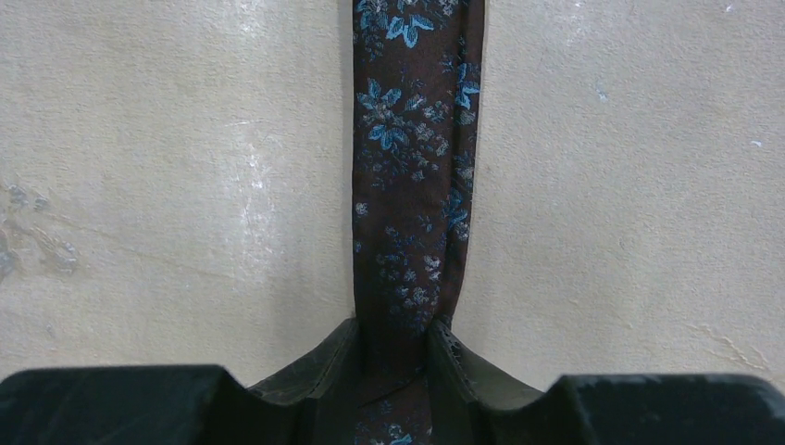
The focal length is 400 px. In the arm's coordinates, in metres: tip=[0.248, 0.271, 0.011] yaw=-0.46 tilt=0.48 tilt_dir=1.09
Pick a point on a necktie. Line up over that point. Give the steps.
Necktie: at (417, 36)
Where the gripper would land: (393, 326)
Gap right in the picture ≈ 0.007 m
Gap up in the picture ≈ 0.096 m
Picture right, in the arm's axes = (cos(yaw), sin(yaw)) = (cos(-0.46), sin(-0.46)) = (0.896, -0.444)
Picture up, in the arm's axes = (-sin(yaw), cos(yaw)) = (0.444, 0.896)
Move = gap right · picture right + gap up · picture up = 0.007 · (0.896, -0.444) + 0.096 · (0.444, 0.896) = (0.049, 0.083) m
New position = tip + move = (0.248, 0.271) + (0.049, 0.083) = (0.297, 0.354) m
Distance to move = √(0.049² + 0.083²) = 0.096 m
Lined up to begin with (within 0.02 m)? 0.096 ≥ 0.02, so no
